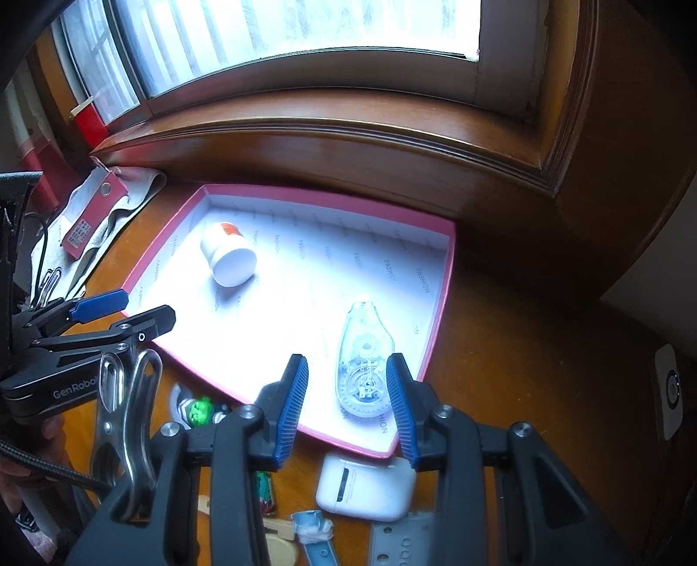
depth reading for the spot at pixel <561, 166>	4 inches.
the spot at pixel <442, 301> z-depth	6 inches.
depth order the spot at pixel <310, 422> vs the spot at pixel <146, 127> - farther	The spot at pixel <146, 127>.
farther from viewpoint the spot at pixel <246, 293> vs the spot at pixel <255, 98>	The spot at pixel <255, 98>.
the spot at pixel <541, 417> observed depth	5 inches.
